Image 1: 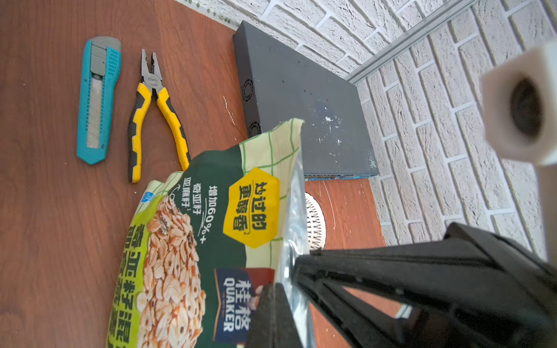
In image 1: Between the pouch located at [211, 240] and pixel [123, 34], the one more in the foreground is the pouch located at [211, 240].
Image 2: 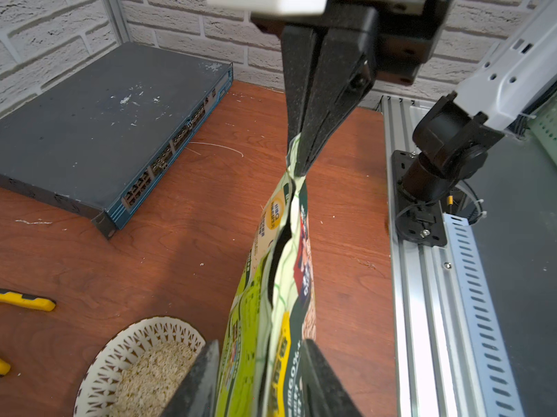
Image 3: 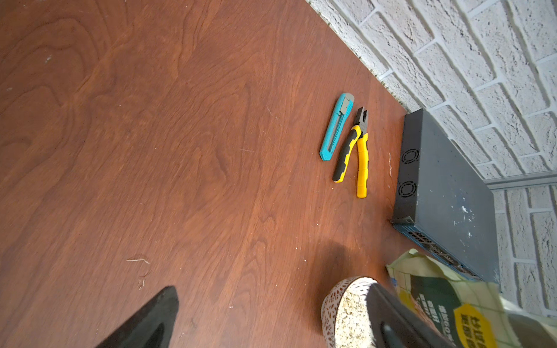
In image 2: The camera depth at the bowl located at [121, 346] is 22 cm.
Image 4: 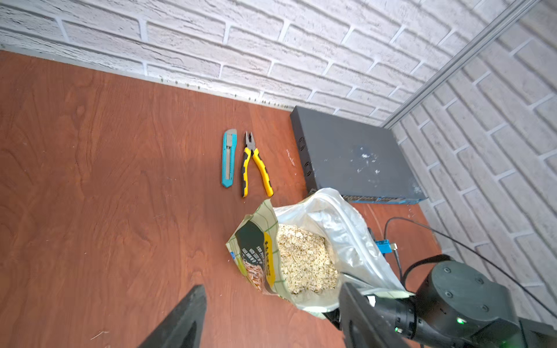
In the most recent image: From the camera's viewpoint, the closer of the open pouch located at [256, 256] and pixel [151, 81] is the open pouch located at [256, 256].
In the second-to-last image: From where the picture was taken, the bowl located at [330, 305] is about 25 cm away.
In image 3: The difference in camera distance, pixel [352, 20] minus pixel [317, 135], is 9 cm.
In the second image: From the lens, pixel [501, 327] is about 32 cm away.
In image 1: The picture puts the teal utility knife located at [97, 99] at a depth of 23 cm.
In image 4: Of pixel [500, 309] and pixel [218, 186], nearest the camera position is pixel [500, 309].
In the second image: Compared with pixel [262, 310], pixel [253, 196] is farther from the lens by 31 cm.
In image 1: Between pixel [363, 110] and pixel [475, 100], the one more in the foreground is pixel [475, 100].
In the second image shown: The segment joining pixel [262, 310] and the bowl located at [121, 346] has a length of 21 cm.
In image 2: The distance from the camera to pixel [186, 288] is 30 cm.
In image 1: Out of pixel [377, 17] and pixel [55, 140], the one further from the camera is pixel [377, 17].
